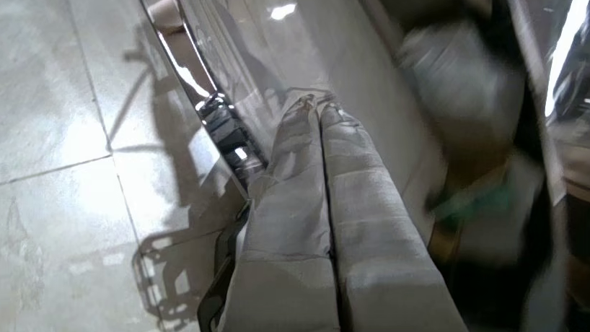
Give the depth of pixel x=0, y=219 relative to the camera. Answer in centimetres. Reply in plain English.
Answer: The z-distance from the camera to pixel x=0, y=219 is 83.1 cm.
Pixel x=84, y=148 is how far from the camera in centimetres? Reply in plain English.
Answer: From where the picture was taken, pixel x=84, y=148 is about 86.1 cm away.
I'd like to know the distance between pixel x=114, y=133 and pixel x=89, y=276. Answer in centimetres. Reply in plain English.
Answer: Taking depth into account, pixel x=114, y=133 and pixel x=89, y=276 are 27.6 cm apart.
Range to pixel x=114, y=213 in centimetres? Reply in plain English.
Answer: The distance from the camera to pixel x=114, y=213 is 89.4 cm.
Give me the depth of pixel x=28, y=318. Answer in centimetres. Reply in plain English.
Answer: From the viewpoint of this photo, pixel x=28, y=318 is 86.3 cm away.
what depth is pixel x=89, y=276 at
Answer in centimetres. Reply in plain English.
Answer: In camera coordinates, pixel x=89, y=276 has a depth of 88.7 cm.
